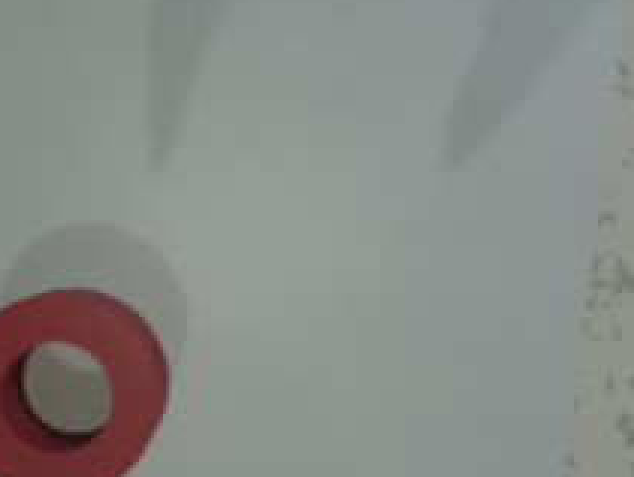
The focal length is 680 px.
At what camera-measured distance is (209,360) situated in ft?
0.68

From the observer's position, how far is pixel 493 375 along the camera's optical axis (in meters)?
0.21

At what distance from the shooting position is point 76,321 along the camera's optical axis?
184 mm

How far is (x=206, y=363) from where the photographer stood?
0.21 m

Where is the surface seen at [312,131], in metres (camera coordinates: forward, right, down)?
(0.207, -0.002, -0.032)

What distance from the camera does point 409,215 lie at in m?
0.21

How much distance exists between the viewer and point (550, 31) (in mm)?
211

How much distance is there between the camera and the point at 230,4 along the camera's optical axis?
204 millimetres

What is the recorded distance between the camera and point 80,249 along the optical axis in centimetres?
20.3

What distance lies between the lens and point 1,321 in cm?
18.3
